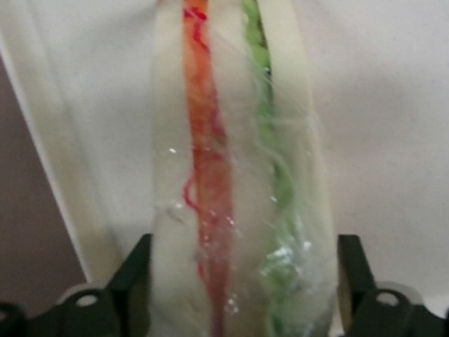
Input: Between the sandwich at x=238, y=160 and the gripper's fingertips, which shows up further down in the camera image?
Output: the gripper's fingertips
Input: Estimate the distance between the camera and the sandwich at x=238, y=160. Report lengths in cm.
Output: 12.3 cm
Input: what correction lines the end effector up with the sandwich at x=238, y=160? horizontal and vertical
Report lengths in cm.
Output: 0.1 cm left and 4.4 cm up
